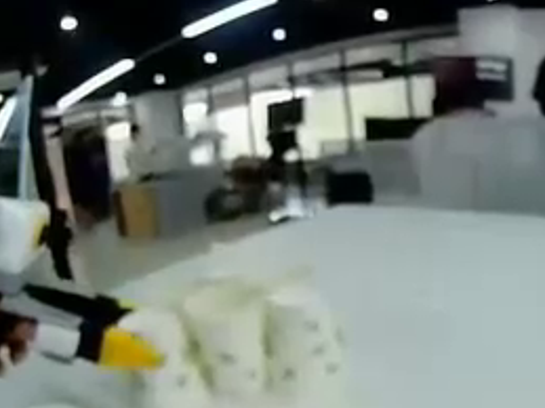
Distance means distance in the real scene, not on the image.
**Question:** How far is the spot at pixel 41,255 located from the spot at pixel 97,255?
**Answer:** Around 488.2 centimeters, point to point.

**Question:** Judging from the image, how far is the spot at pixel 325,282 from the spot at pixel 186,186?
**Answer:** It's about 485.4 centimeters.

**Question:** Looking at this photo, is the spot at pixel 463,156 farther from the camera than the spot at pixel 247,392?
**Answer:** Yes

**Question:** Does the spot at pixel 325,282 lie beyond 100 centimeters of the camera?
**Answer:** No

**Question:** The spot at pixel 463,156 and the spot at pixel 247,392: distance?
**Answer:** Close to 97.4 centimeters.

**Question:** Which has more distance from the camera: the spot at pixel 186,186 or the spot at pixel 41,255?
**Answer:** The spot at pixel 186,186 is further.

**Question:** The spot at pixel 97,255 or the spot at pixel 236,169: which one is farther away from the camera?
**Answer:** The spot at pixel 236,169, I'd say.

